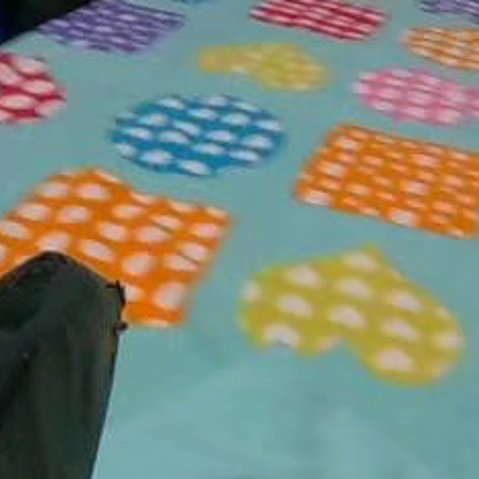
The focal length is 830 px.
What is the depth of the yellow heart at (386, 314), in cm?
47.4
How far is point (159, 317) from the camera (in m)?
0.443
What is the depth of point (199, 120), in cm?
64.9
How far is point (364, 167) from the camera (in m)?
0.620
